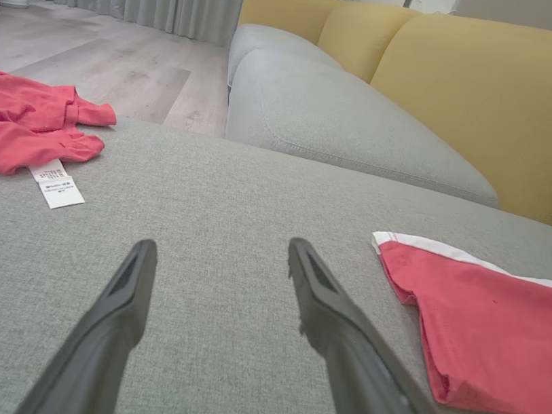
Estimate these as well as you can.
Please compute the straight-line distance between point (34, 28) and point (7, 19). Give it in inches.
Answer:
Looks like 8.8 inches.
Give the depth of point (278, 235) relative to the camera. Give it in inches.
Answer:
Approximately 11.0 inches.
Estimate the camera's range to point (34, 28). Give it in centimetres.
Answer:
Somewhere near 204.6 centimetres.
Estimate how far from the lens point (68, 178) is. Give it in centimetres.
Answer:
About 24.8 centimetres from the camera.
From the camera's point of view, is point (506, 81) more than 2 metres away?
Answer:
No
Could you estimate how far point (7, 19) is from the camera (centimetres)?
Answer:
I'd estimate 203.1 centimetres.
